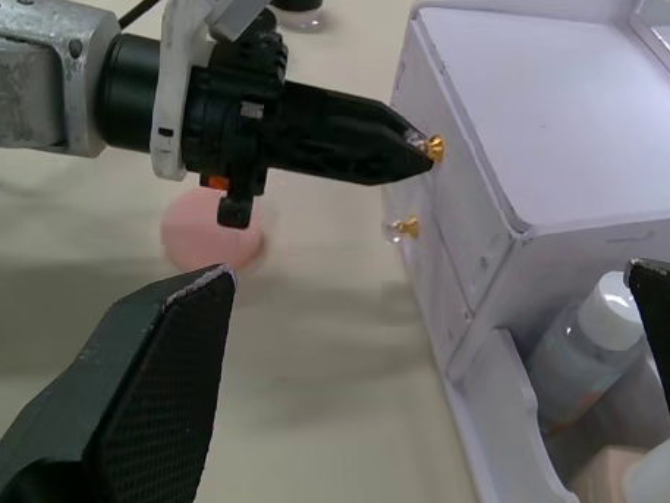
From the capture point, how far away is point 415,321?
1.083ft

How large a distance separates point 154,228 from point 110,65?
132mm

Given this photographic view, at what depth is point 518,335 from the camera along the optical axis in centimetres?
24.9

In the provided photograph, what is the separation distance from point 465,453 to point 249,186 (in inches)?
6.15

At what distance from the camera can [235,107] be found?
236mm

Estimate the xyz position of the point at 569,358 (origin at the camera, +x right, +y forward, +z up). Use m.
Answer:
(0.092, 0.220, -0.042)

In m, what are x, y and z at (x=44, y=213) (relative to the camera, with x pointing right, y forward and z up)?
(-0.173, 0.356, 0.023)

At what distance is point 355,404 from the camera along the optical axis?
30.2cm

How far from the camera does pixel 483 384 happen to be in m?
0.257

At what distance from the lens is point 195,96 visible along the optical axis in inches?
9.21

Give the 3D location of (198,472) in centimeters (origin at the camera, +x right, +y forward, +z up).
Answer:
(-1.9, 8.4, -3.1)

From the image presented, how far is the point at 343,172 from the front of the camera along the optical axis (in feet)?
0.834

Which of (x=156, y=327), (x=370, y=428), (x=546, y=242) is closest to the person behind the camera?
(x=156, y=327)

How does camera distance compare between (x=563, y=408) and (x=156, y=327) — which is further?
(x=563, y=408)

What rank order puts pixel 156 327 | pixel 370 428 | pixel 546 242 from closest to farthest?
pixel 156 327 < pixel 546 242 < pixel 370 428

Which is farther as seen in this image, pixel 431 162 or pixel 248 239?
pixel 248 239

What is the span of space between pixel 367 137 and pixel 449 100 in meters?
0.043

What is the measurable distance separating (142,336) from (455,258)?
0.667ft

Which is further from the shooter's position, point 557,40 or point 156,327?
point 557,40

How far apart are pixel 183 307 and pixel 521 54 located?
25.5cm

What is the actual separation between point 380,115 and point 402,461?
16.8 cm

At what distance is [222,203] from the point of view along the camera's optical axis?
26.7cm

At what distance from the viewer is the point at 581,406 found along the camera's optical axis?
234mm
